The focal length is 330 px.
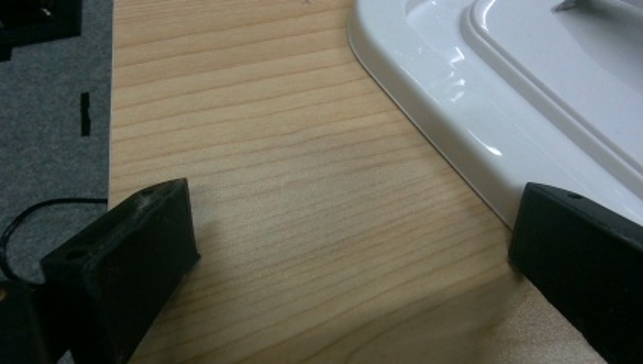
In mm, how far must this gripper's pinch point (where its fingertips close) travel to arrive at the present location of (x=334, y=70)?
53

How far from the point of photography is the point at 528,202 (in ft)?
0.261

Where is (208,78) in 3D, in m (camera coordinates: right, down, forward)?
(-0.043, -0.040, 0.126)

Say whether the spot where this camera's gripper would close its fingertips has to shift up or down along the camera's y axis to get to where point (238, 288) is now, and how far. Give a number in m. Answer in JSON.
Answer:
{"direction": "down", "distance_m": 0.023}

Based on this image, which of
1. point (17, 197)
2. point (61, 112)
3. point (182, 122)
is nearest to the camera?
point (182, 122)

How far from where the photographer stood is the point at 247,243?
0.101 meters

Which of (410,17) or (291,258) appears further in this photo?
(410,17)

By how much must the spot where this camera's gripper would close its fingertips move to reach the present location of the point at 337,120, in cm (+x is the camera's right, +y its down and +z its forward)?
(-0.4, -3.0, 0.5)

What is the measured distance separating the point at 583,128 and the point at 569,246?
0.217 ft

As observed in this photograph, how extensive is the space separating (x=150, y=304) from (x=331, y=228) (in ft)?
0.173

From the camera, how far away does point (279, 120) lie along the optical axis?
0.389 ft

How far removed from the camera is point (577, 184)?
0.295 feet

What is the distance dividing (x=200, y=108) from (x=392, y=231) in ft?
0.265

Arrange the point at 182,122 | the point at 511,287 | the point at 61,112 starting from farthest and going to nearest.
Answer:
the point at 61,112 > the point at 182,122 > the point at 511,287

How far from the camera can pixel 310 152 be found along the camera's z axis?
113 mm

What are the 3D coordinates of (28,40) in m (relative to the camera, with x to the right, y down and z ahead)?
(-0.816, -0.395, 0.910)

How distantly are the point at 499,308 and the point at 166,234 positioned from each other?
9.1 centimetres

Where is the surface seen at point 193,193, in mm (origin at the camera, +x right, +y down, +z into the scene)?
(-42, 4, 108)

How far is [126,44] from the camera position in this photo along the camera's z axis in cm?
13.3

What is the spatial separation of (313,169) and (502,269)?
6.6 centimetres

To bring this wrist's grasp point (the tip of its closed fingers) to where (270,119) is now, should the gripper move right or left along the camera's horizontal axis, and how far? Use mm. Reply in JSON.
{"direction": "left", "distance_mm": 28}

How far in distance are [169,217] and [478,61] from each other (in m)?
0.120

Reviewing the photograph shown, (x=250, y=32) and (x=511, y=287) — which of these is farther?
(x=250, y=32)

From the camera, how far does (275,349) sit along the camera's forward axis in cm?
8.9

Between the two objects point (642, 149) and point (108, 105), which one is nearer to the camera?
point (642, 149)

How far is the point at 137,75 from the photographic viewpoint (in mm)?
126

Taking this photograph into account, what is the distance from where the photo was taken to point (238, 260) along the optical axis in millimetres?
99
